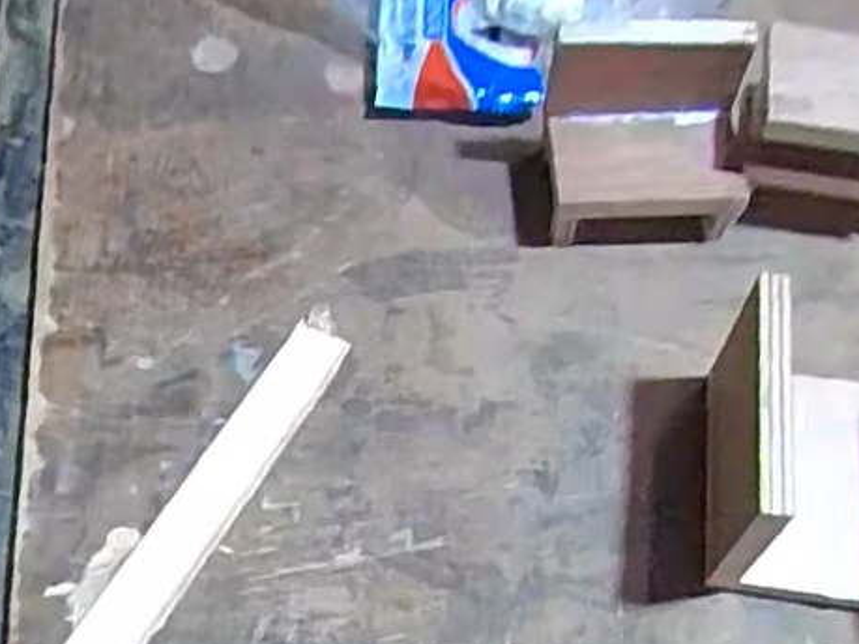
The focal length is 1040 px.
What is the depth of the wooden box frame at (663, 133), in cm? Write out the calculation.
Endpoints: (705, 19), (707, 241)
Actual span ≈ 14.6 cm
Span in the image = sqrt((707 - 705)^2 + (241 - 19)^2) = 222 px
Depth = focal length * actual span / span in the image = 1040 * 14.6 / 222 = 68.4 cm
